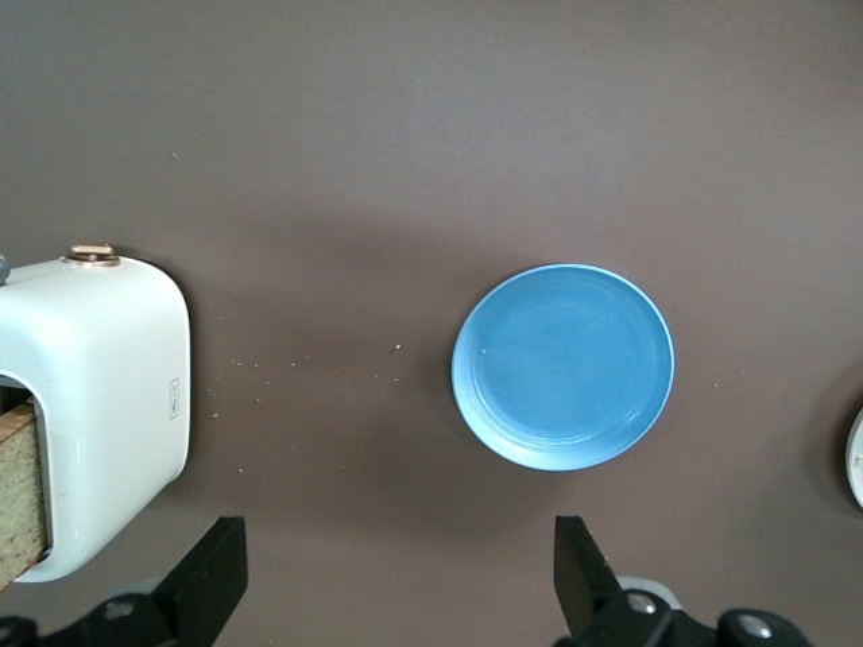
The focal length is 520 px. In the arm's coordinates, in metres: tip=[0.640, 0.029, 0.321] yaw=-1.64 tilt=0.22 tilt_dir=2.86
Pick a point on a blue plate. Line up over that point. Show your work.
Blue plate: pixel (564, 353)
Spot straight below the gripper: (441, 288)
Gap right in the image: about 0.114 m
Gap up in the image: about -0.061 m
Image right, in the arm's axes = (cos(yaw), sin(yaw)) = (cos(-1.64), sin(-1.64)) = (-0.069, -0.998)
Image up, in the arm's axes = (-sin(yaw), cos(yaw)) = (0.998, -0.069)
Move = gap right * image right + gap up * image up = 0.114 * (-0.069, -0.998) + (-0.061) * (0.998, -0.069) = (-0.069, -0.110) m
New position = tip + move = (0.640, 0.029) + (-0.069, -0.110) = (0.571, -0.081) m
Length of the move = sqrt((-0.069)^2 + (-0.110)^2) = 0.130 m
Lined up to begin with (within 0.02 m)? 0.130 >= 0.02, so no
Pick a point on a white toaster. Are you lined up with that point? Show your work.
White toaster: pixel (95, 322)
Spot straight below the gripper: (441, 288)
Gap right in the image: about -0.239 m
Gap up in the image: about 0.008 m, ignoring height (the point only appears below the landing spot because of the viewpoint)
Image right, in the arm's axes = (cos(yaw), sin(yaw)) = (cos(-1.64), sin(-1.64)) = (-0.069, -0.998)
Image up, in the arm's axes = (-sin(yaw), cos(yaw)) = (0.998, -0.069)
Move = gap right * image right + gap up * image up = -0.239 * (-0.069, -0.998) + 0.008 * (0.998, -0.069) = (0.024, 0.238) m
New position = tip + move = (0.640, 0.029) + (0.024, 0.238) = (0.664, 0.267) m
Length of the move = sqrt(0.024^2 + 0.238^2) = 0.239 m
Lined up (within 0.02 m)? 0.239 >= 0.02, so no
